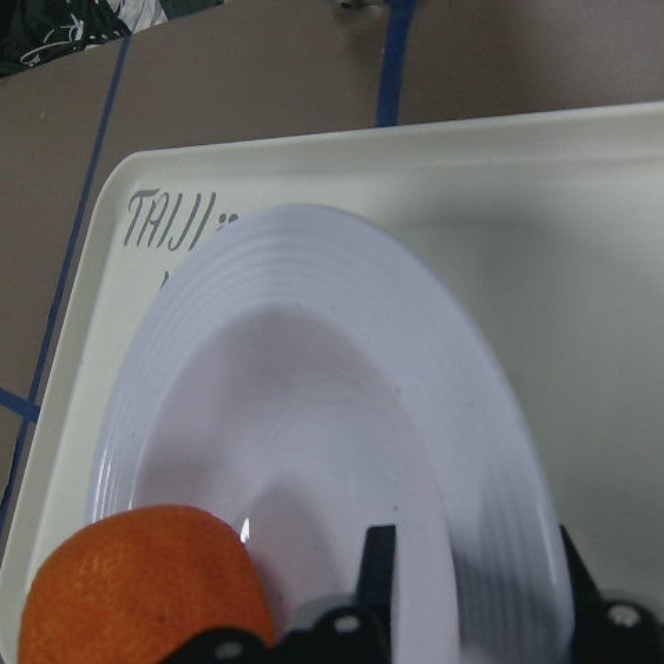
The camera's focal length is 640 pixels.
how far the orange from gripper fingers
0.077 m
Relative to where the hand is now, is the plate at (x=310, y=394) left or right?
Left
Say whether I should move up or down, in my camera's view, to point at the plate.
Up
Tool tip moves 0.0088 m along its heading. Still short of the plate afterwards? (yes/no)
Yes
